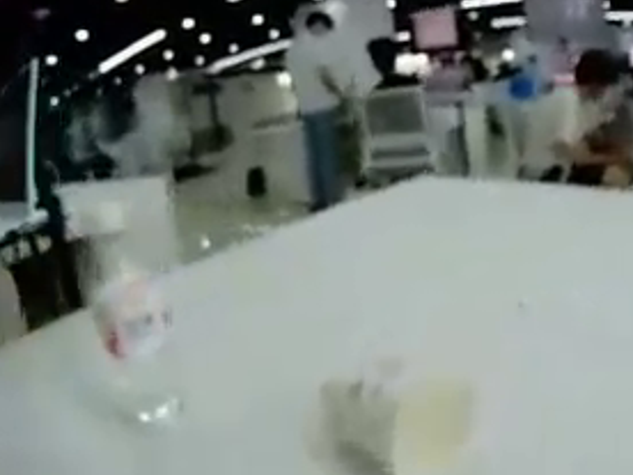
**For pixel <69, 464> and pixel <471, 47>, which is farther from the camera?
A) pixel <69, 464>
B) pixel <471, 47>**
B

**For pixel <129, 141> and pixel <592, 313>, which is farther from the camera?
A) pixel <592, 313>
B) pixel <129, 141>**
B

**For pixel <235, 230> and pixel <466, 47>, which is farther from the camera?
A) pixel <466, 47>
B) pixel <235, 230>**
B

